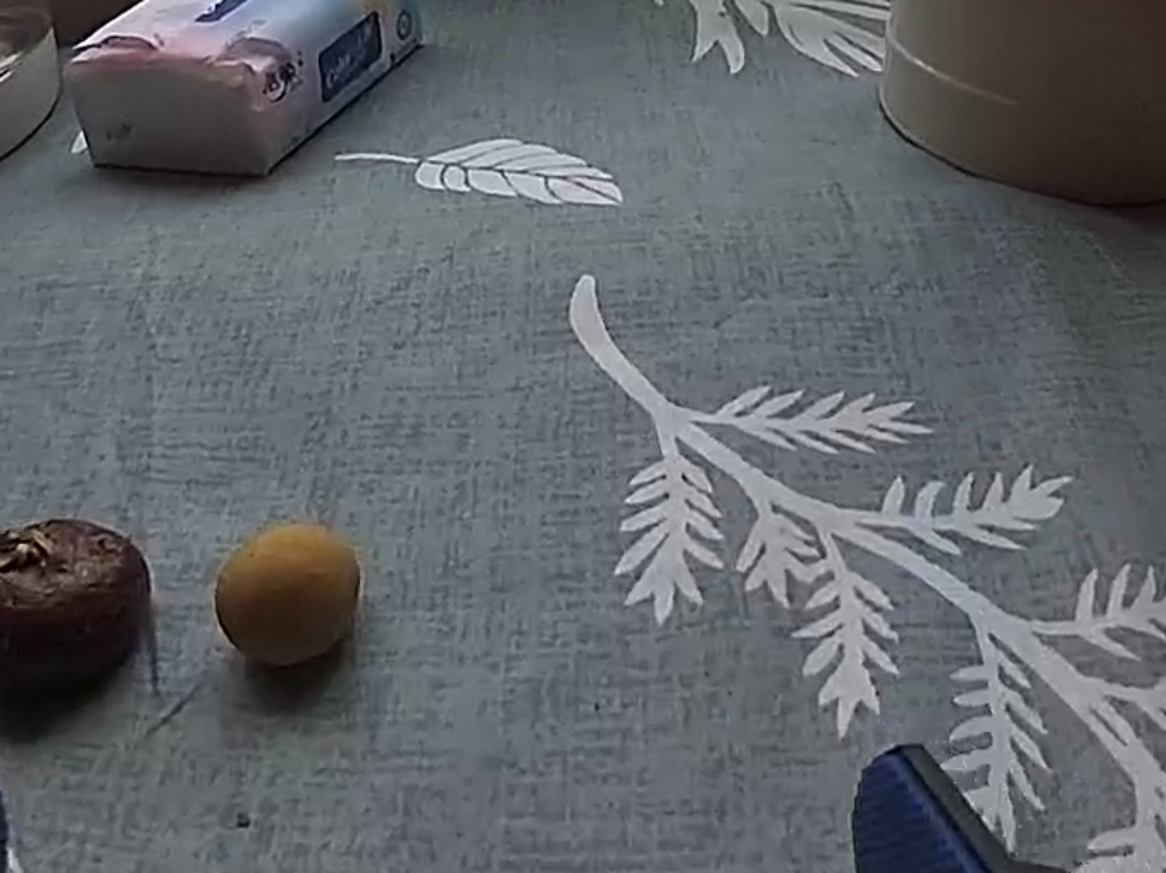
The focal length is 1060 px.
Query: Answer right or left: where is the small yellowish round fruit @ (290, 584) relative to the dark brown wrinkled fruit @ (52, 600) in the photo?
Result: Right
Query: Is the small yellowish round fruit @ (290, 584) thinner than 5 centimeters in width? Return a boolean.
Result: True
